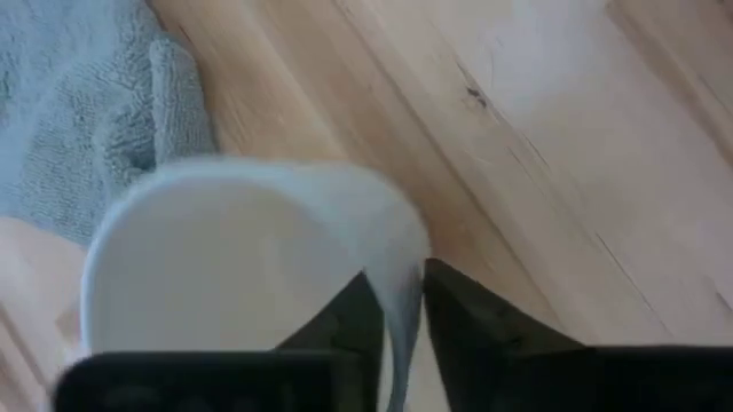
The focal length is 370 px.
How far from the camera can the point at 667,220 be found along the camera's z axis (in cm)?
13.5

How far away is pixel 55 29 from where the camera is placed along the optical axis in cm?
18.4

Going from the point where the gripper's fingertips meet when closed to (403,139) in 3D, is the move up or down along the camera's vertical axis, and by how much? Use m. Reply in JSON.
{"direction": "up", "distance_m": 0.048}

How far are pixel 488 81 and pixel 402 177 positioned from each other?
0.167 ft

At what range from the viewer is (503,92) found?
0.476ft

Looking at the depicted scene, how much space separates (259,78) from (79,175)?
0.101 meters

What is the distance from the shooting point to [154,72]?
156 millimetres

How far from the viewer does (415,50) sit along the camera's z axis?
0.152 metres

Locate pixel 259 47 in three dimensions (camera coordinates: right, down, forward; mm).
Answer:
(-50, -75, 172)

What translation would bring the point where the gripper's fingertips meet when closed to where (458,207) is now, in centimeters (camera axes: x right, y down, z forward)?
(2.7, -1.9, 4.6)

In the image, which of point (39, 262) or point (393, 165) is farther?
point (39, 262)

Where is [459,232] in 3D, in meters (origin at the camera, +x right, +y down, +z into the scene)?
(0.038, 0.010, 0.156)

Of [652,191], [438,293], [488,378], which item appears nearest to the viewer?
[488,378]

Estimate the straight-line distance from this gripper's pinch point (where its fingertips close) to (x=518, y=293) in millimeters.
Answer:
69

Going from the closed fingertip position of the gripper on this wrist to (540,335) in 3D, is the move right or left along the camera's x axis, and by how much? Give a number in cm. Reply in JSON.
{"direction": "right", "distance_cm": 1.8}

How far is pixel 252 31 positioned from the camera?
0.171 m

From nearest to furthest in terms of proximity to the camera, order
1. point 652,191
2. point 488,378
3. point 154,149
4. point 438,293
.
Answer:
1. point 488,378
2. point 438,293
3. point 652,191
4. point 154,149

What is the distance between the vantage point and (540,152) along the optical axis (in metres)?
0.144

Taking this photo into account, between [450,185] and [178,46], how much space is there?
5.20 inches

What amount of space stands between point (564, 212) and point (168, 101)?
0.545 ft

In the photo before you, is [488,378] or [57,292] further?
[57,292]

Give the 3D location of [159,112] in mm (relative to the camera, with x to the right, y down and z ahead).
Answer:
(-87, -40, 154)

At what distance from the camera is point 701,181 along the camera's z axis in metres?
0.131

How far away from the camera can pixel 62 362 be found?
235 mm

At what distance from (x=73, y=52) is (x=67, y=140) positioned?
0.138ft

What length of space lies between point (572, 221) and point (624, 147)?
0.032 metres

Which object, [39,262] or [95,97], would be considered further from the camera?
[39,262]
